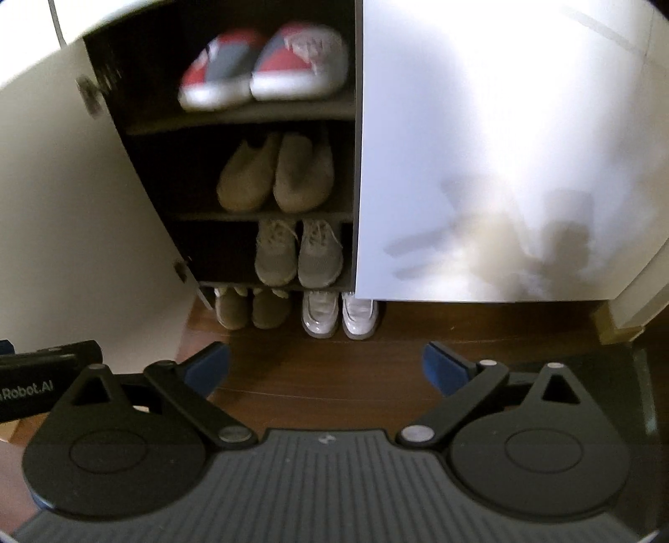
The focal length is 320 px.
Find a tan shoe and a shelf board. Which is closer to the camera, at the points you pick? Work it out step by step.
Tan shoe: at (270, 304), depth ≈ 76.5 cm
Shelf board: at (338, 108), depth ≈ 39.1 cm
Comparison: 39.1 < 76.5
Closer to the camera: shelf board
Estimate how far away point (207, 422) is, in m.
0.060
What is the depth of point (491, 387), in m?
0.072
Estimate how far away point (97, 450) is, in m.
0.041
